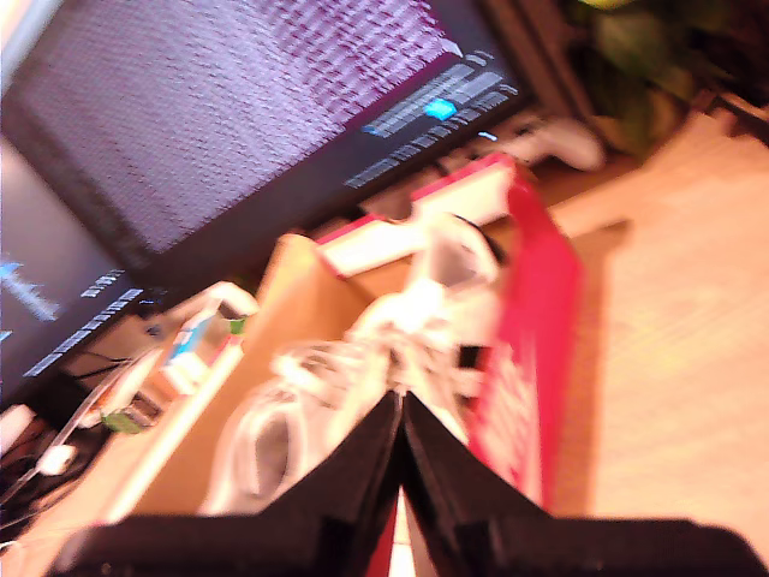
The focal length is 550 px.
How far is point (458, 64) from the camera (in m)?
0.412
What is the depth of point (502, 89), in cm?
41.2
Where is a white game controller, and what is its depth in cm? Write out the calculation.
Pixel: (565, 138)
Edge pixels: (511, 138), (602, 146)
Span in the image = sqrt((602 - 511)^2 + (146 - 138)^2) = 91 px
Real span ≈ 8.8 cm
Distance from the camera = focal length * real span / span in the image = 550 * 8.8 / 91 = 53.2 cm
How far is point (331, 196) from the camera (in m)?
0.525
